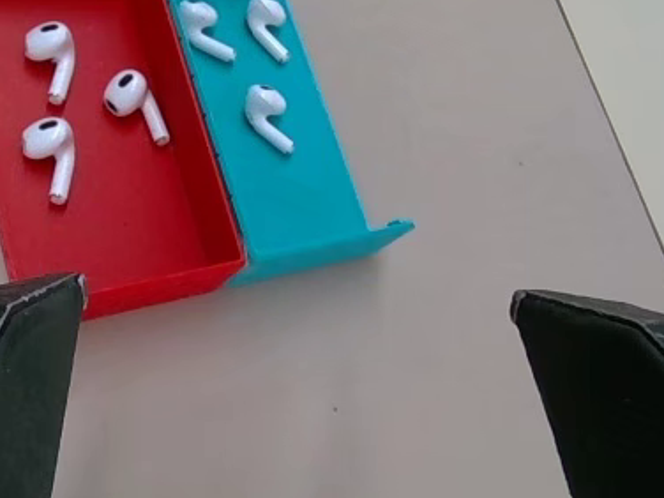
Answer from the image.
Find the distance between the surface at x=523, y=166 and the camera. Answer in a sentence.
The camera sees the surface at x=523, y=166 at a depth of 36.4 cm.
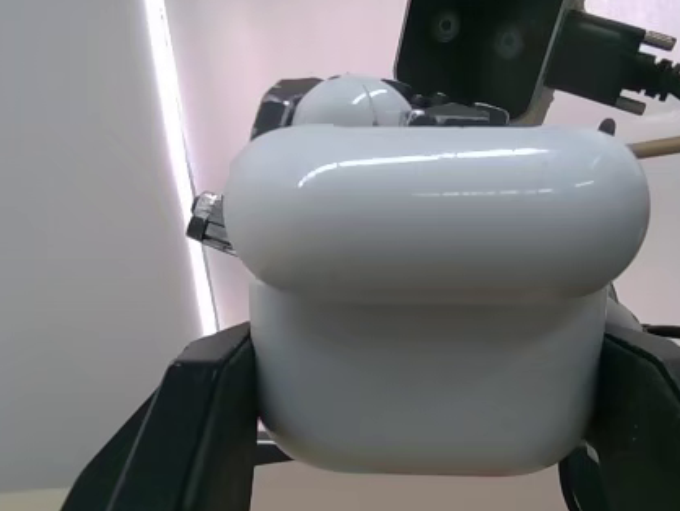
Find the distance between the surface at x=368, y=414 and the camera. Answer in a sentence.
The camera sees the surface at x=368, y=414 at a depth of 8.8 cm.
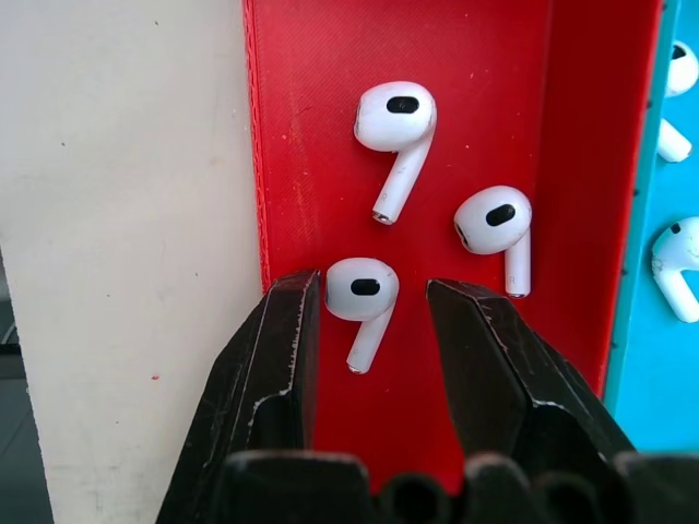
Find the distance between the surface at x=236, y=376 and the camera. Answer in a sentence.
The camera sees the surface at x=236, y=376 at a depth of 6.4 cm.
